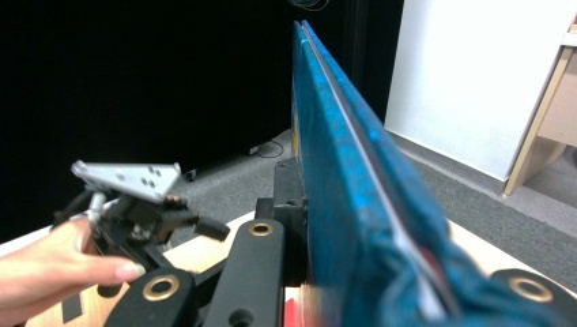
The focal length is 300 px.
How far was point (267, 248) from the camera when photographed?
0.232 ft

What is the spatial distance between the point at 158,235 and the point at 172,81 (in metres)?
1.074

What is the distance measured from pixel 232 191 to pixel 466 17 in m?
1.349

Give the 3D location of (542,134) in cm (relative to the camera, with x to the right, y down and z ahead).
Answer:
(104.6, -12.3, 119.8)

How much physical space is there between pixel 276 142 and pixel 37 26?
4.318ft

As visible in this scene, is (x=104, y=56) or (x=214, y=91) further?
(x=214, y=91)

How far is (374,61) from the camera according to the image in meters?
1.387

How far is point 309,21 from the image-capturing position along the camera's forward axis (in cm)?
140.0

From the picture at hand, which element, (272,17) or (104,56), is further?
(272,17)

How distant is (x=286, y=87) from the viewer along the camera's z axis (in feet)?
5.304

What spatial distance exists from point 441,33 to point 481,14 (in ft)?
0.574

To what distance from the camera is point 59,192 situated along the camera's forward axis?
3.899 feet

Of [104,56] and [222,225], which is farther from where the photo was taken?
[104,56]

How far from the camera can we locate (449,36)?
1.335 m

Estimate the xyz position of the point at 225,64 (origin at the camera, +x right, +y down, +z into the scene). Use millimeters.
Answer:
(-282, -455, 1346)

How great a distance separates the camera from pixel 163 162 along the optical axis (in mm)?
1426

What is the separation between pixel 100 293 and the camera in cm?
32.0
